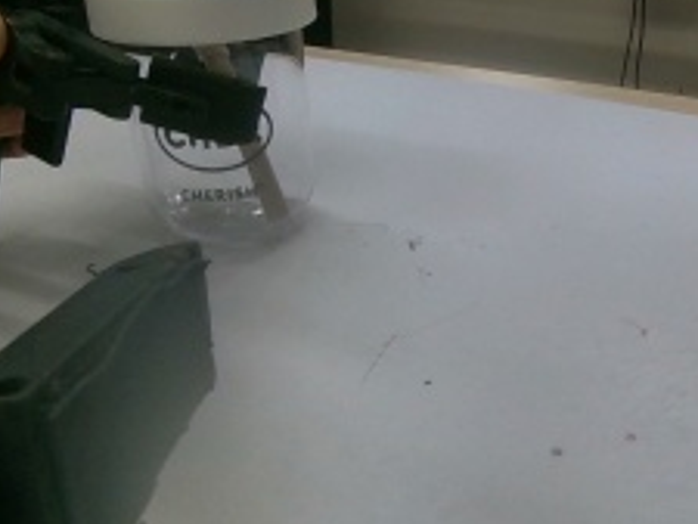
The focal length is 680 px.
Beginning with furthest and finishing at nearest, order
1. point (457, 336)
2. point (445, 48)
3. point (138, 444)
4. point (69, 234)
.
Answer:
point (445, 48)
point (69, 234)
point (457, 336)
point (138, 444)

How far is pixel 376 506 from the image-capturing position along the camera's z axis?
17.6 centimetres

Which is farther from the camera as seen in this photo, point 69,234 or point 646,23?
point 646,23

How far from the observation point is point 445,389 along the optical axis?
0.687 feet

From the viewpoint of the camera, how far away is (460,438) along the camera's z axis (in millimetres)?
192

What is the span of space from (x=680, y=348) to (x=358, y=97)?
0.310m

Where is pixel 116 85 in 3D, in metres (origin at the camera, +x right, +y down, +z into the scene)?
(-0.074, -0.057, 0.227)

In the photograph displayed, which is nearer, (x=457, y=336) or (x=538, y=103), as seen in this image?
(x=457, y=336)

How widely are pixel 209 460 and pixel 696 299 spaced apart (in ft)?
0.569

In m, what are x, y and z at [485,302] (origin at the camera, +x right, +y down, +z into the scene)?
(0.051, 0.015, 0.246)

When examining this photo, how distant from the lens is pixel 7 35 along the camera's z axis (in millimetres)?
217

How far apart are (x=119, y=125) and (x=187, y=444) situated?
0.303m

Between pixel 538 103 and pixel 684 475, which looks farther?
pixel 538 103

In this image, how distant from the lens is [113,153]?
40.9cm

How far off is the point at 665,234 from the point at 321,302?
0.488ft

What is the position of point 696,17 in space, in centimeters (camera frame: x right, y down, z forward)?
(73.7, -52.2, 131.7)

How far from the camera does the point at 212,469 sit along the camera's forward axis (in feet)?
0.639

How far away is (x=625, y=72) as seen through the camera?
1.448 metres

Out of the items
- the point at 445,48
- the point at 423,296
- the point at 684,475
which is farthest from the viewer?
the point at 445,48

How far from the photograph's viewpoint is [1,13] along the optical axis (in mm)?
224

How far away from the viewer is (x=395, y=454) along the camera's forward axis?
0.623 ft

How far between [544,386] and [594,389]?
1.5 centimetres

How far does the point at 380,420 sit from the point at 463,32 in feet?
5.171
